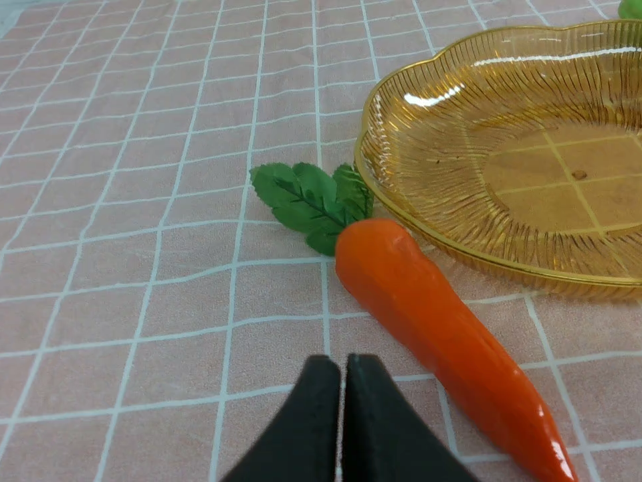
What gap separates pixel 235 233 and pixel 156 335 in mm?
78

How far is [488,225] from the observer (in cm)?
32.2

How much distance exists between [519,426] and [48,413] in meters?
0.202

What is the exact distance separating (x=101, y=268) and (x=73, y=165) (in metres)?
0.124

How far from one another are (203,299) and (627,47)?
0.307 meters

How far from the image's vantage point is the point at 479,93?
0.398m

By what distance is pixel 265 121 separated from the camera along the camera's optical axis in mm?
441

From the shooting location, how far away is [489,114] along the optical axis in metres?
0.395

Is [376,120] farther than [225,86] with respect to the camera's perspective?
No

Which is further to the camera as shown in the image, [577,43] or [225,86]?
[225,86]

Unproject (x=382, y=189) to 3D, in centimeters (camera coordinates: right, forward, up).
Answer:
(3.1, 30.3, 2.6)

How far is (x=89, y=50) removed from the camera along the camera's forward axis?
593 mm

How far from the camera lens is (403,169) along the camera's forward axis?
35.1 centimetres

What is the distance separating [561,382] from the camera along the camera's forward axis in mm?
248

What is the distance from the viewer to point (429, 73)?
1.276 feet

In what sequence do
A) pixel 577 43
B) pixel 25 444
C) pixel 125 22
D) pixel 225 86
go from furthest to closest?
1. pixel 125 22
2. pixel 225 86
3. pixel 577 43
4. pixel 25 444

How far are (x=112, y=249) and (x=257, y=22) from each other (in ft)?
1.059

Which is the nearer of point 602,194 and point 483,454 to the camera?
point 483,454

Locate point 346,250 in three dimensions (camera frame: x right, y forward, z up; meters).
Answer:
(0.012, 0.274, -0.004)

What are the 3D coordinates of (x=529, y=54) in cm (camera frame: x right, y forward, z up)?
(13.6, 39.6, 12.2)

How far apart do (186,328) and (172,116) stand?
0.735ft

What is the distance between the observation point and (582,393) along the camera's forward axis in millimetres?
243

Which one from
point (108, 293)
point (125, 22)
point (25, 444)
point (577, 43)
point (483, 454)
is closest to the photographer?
point (483, 454)
